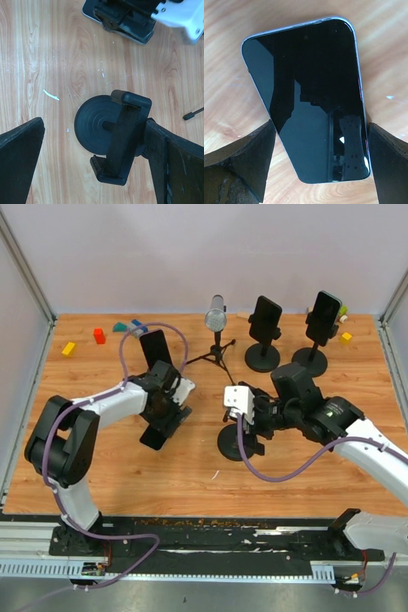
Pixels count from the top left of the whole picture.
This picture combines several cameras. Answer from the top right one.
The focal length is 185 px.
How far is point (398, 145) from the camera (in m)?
0.10
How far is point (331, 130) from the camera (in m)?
0.14
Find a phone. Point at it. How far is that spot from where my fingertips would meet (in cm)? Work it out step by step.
Where the fingertips would meet: pixel (322, 125), depth ≈ 14.9 cm
Phone: pixel (310, 84), depth ≈ 12.4 cm
Ahead = object depth - fingertip depth = 12.4 - 14.9 = -2.5 cm
Right of the fingertips ≈ -0.7 cm
Down from the fingertips ≈ -3.0 cm
Distance = sqrt(ahead^2 + right^2 + down^2) = sqrt((-2.5)^2 + (-0.7)^2 + (-3.0)^2) = 4.0 cm
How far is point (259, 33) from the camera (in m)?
0.11
